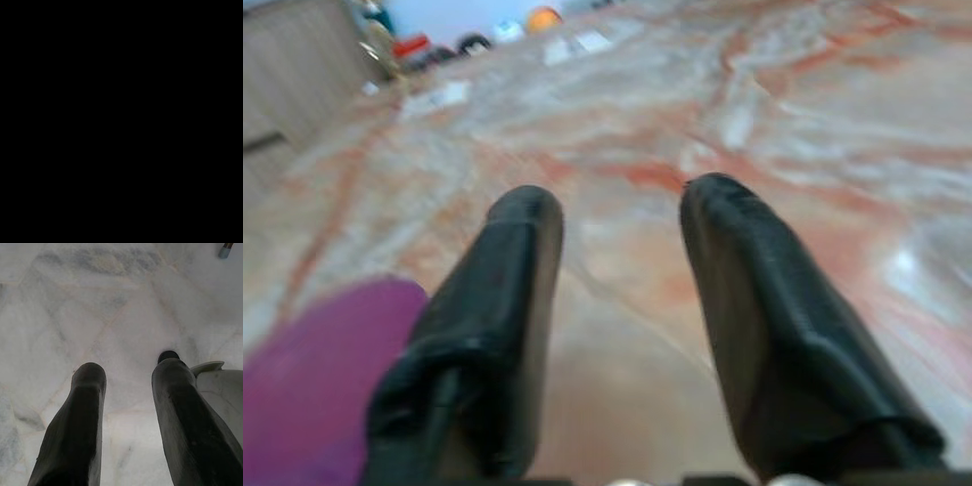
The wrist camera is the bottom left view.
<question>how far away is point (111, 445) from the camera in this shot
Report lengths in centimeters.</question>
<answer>About 63.5 cm</answer>
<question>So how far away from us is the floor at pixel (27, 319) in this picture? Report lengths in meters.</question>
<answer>About 0.617 m</answer>
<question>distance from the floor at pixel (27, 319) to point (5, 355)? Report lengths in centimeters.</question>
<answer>About 13.4 cm</answer>
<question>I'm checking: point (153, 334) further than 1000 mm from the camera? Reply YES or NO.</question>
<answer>NO</answer>
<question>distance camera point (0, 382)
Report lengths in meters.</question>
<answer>About 0.646 m</answer>
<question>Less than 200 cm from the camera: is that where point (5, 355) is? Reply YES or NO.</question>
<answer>YES</answer>
